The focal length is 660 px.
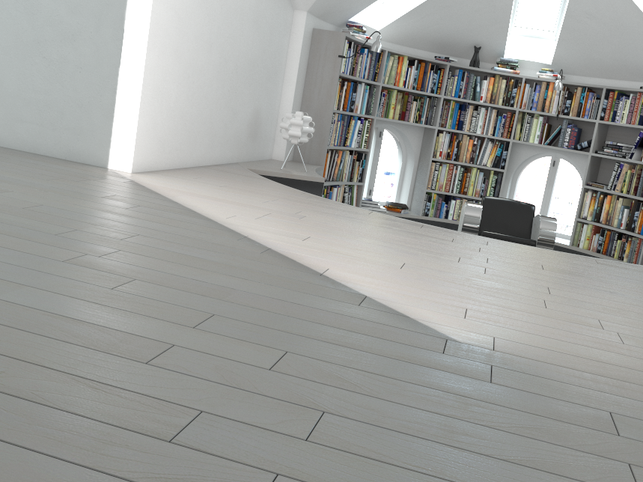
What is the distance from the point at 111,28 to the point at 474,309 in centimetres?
295

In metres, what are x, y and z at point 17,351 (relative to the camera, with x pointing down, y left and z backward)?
(0.23, 0.64, -1.43)

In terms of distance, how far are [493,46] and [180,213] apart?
5874mm

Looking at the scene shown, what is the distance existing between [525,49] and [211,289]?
6969mm

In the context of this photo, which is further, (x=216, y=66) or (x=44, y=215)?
(x=216, y=66)

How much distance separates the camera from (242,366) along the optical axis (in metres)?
1.53

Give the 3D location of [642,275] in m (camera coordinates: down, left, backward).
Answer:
(0.19, -1.72, -3.52)

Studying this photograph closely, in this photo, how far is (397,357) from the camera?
174 centimetres

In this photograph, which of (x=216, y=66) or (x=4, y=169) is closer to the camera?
(x=4, y=169)

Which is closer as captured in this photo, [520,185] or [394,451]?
[394,451]

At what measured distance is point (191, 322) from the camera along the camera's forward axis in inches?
69.2

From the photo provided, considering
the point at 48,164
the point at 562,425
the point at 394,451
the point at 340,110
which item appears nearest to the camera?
the point at 394,451

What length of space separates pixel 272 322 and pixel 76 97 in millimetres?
2953

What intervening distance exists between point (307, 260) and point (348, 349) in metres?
0.92

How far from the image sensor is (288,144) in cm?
665

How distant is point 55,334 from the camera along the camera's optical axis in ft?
5.06

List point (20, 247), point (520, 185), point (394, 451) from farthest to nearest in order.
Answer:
point (520, 185) > point (20, 247) > point (394, 451)

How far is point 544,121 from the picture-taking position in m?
7.85

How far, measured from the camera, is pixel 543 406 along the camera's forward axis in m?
1.58

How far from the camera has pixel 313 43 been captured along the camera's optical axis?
664cm

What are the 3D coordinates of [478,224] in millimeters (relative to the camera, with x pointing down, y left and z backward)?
(-144, -1405, -5888)

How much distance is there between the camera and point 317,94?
6.71 m

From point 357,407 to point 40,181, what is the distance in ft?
8.39
